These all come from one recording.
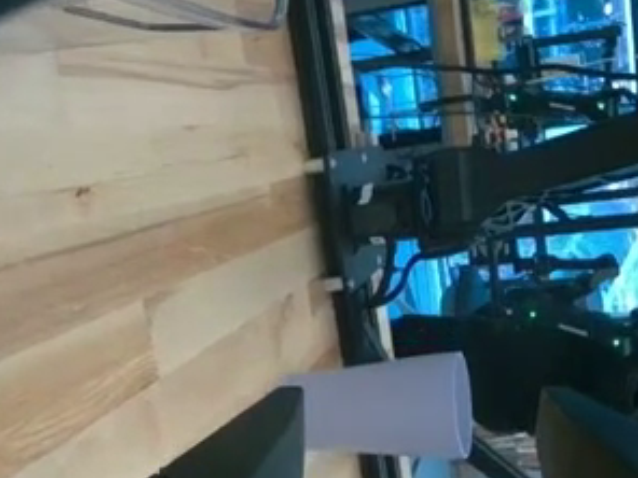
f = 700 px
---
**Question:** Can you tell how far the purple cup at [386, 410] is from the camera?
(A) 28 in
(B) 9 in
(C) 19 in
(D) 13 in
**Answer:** (C) 19 in

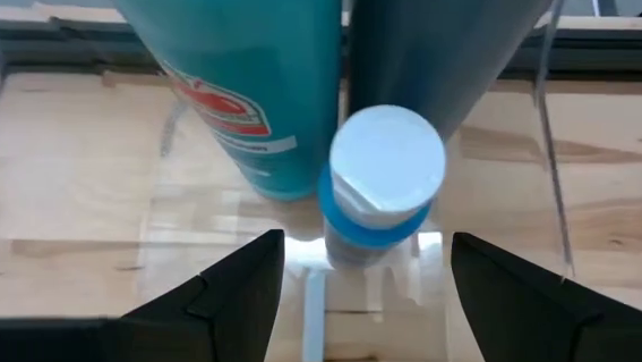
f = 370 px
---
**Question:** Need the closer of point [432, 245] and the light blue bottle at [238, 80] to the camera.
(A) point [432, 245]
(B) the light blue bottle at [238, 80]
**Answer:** (B) the light blue bottle at [238, 80]

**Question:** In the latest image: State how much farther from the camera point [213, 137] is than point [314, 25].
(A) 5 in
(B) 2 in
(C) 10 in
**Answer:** (A) 5 in

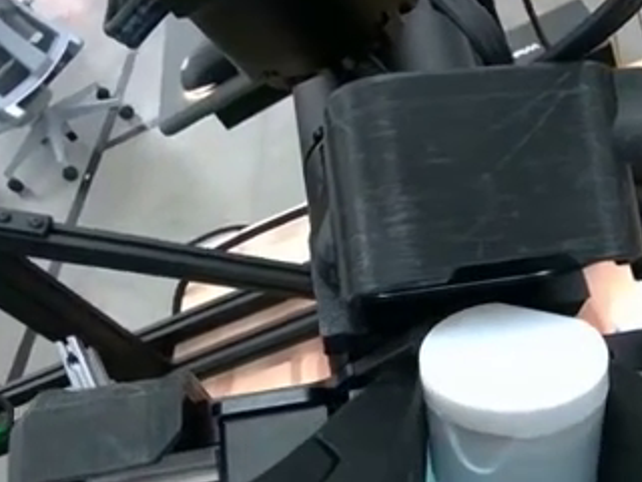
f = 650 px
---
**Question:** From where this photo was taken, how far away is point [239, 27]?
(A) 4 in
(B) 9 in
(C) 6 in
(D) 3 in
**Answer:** (C) 6 in

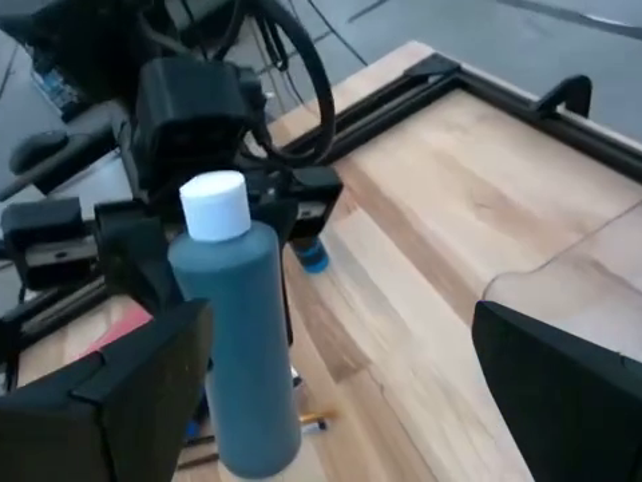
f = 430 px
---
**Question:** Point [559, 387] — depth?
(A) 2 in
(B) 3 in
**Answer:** (B) 3 in

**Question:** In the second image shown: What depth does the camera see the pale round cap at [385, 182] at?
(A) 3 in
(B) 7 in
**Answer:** (A) 3 in

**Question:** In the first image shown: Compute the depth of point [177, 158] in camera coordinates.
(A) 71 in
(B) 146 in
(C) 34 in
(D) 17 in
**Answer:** (D) 17 in

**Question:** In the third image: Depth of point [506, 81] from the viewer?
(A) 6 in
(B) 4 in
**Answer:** (B) 4 in

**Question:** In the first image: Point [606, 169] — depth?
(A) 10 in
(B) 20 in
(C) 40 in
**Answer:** (B) 20 in

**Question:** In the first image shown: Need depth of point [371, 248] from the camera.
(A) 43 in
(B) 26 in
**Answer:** (B) 26 in

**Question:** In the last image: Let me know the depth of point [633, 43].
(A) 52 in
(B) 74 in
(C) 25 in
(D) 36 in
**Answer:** (B) 74 in

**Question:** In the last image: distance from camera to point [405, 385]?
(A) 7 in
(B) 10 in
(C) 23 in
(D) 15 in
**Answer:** (D) 15 in

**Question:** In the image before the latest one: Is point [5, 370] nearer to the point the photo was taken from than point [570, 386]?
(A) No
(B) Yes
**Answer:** (A) No

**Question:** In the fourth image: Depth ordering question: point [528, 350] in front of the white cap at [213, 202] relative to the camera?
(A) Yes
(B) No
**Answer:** (A) Yes

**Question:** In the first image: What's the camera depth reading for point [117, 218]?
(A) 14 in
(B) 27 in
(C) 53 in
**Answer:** (A) 14 in

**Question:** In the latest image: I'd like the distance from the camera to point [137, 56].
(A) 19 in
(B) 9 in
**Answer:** (B) 9 in

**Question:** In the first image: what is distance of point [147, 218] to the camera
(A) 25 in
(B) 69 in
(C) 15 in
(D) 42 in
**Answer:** (C) 15 in

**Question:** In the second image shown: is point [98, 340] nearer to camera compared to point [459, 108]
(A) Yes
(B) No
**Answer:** (A) Yes

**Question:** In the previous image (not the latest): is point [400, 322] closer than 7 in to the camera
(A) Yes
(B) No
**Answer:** (A) Yes

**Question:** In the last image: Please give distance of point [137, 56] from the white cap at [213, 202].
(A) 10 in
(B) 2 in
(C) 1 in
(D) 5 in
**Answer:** (D) 5 in

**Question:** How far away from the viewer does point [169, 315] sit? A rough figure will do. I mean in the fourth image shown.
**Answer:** 4 in.

